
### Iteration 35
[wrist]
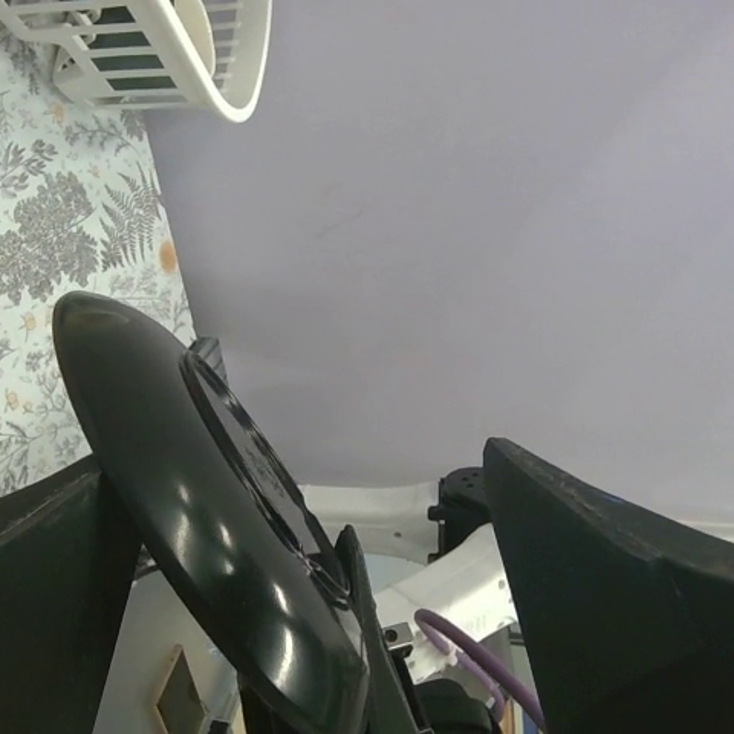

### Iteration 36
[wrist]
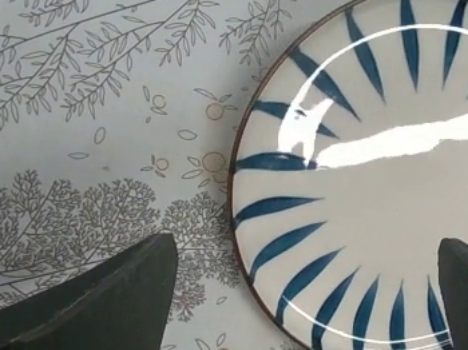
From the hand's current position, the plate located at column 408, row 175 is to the right.
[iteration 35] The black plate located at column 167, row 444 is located 1.8 in from the end effector's fingertips.
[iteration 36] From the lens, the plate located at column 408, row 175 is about 11.3 in away.
